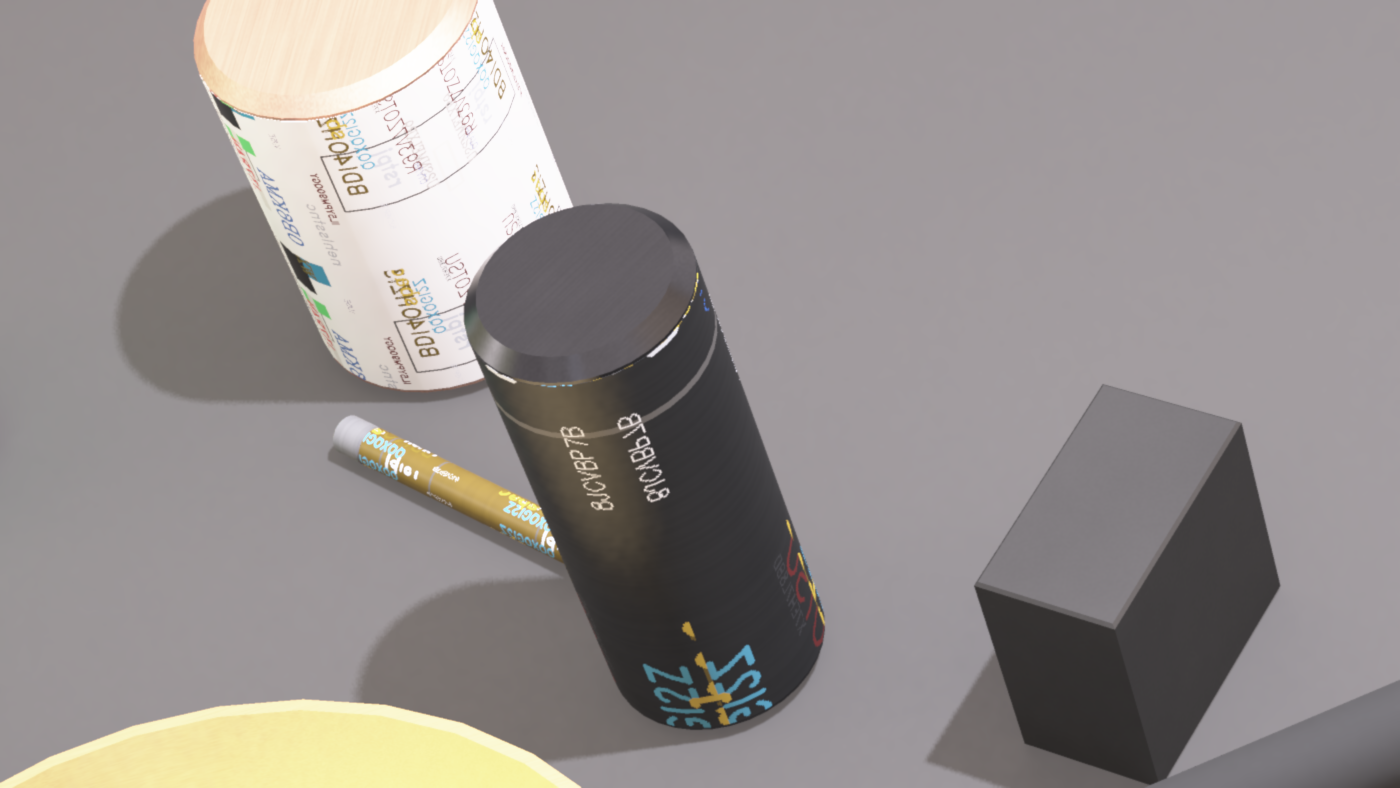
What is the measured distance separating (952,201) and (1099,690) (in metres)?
0.20

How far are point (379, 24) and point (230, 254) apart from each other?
0.14 m

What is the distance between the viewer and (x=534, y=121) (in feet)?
3.60

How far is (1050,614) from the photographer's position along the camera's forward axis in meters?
0.95

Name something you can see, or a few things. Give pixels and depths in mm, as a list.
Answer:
- pen (445, 483): 1086 mm

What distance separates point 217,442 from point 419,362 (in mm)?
62

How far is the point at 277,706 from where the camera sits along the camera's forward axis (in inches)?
39.51

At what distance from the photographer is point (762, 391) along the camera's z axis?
1.09 m

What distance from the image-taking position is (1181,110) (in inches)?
44.19

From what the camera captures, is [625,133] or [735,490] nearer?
[735,490]

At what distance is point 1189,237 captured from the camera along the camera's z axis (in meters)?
1.09

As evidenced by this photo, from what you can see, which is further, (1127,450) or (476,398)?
(476,398)

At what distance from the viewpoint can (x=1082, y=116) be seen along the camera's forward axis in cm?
113.0

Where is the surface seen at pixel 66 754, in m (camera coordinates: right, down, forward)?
(-0.148, 0.084, 1.010)

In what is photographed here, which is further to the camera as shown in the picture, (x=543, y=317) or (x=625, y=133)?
(x=625, y=133)

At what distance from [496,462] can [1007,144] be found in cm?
15.9

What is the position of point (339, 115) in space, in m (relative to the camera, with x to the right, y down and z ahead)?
(-0.087, -0.067, 1.043)

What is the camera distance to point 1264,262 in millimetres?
1080
